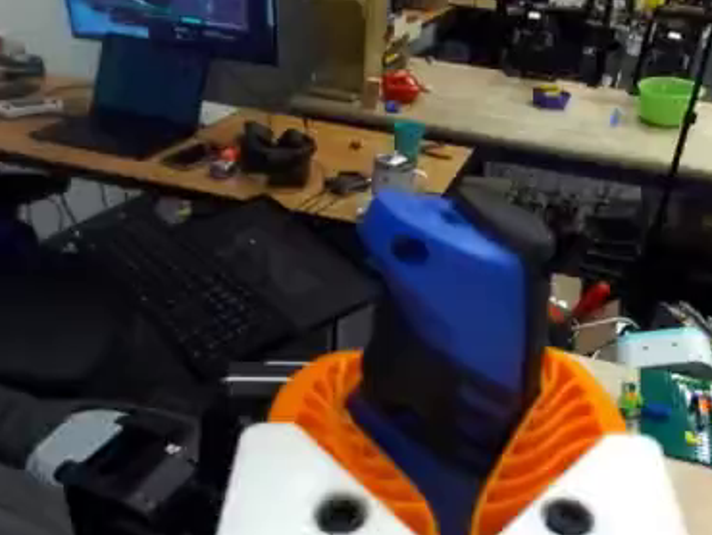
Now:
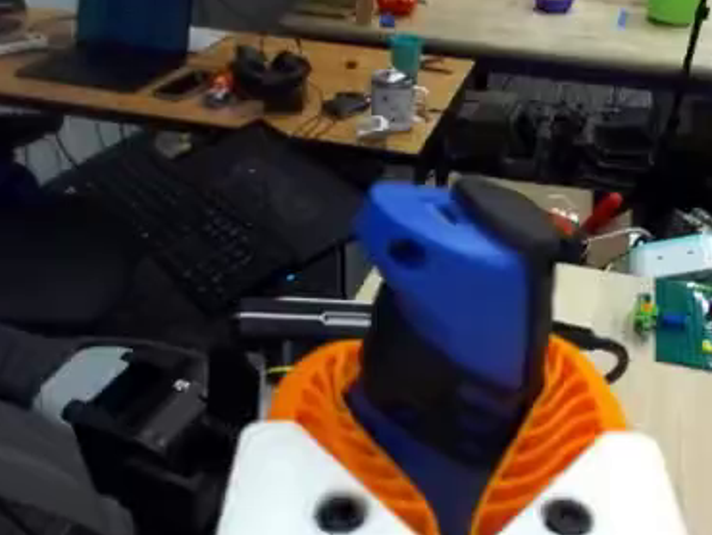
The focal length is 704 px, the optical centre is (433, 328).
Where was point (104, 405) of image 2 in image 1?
[97, 466]
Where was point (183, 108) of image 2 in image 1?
[190, 177]
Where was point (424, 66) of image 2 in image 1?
[424, 151]
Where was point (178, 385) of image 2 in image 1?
[169, 449]
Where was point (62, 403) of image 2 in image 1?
[55, 464]
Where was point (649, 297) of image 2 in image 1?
[634, 386]
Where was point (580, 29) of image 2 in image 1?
[574, 125]
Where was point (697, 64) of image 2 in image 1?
[684, 163]
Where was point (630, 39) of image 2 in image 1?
[621, 137]
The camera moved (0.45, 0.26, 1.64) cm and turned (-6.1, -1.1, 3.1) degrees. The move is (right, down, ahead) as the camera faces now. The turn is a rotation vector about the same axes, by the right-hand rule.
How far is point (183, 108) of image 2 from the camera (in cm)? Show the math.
In image 1: (190, 177)
Lens distortion: small
Corrected for the turn = (190, 177) rotated by (6.1, 1.1, -3.1) degrees = (188, 111)
Disparity in x = 188 − 183 = 5 px, too small to triangulate
Depth by eye ≈ 153.5 cm
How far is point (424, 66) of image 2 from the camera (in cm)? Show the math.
In image 1: (424, 151)
Lens distortion: small
Corrected for the turn = (424, 151) rotated by (6.1, 1.1, -3.1) degrees = (425, 69)
Disparity in y = 69 − 66 = 3 px, too small to triangulate
Depth by eye ≈ 190.2 cm
